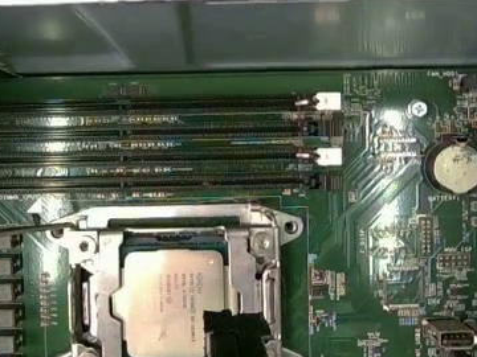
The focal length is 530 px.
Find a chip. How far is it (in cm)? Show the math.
Pixel: (171, 284)
Edges: (113, 305), (224, 305)
Span in the image = 224 - 113 = 111 px
Actual span ≈ 4.3 cm
Depth = focal length * actual span / span in the image = 530 * 4.3 / 111 = 20.5 cm
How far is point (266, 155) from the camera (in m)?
0.21
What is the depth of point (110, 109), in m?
0.21
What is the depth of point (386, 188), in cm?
21.1
